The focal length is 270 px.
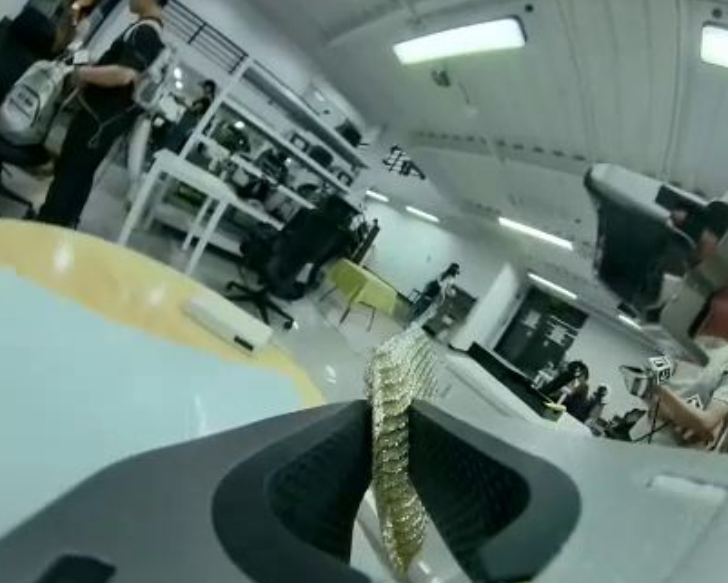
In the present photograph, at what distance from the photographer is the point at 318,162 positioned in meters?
2.980

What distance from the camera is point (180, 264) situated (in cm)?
219.6

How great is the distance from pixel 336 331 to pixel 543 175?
3.145 meters

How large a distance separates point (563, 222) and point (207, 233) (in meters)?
4.561

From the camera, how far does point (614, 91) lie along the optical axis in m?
1.199

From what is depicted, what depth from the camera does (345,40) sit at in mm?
2193

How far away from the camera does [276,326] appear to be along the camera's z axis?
2.394 m

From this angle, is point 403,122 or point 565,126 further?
point 403,122

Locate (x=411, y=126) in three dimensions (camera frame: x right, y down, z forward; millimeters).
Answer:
(692, -2542, 3731)

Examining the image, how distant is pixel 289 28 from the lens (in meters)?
2.345

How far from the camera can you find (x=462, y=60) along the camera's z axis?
1.912m

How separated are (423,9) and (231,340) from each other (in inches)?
95.12

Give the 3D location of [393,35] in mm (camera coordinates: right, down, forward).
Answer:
(229, -2512, 2036)

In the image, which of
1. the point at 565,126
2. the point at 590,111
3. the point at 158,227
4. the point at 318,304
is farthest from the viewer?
the point at 318,304

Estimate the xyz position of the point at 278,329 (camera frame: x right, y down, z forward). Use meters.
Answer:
(-0.737, 0.334, 2.354)

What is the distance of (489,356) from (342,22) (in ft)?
11.306

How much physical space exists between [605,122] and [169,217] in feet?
13.163

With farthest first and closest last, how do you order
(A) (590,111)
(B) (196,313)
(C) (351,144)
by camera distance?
(C) (351,144), (A) (590,111), (B) (196,313)

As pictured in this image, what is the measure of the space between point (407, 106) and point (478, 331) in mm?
4474

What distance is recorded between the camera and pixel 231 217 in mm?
3290

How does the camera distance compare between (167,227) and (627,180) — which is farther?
(167,227)

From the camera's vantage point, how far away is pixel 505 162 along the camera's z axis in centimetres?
279.5

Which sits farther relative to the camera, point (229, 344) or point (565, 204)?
point (565, 204)
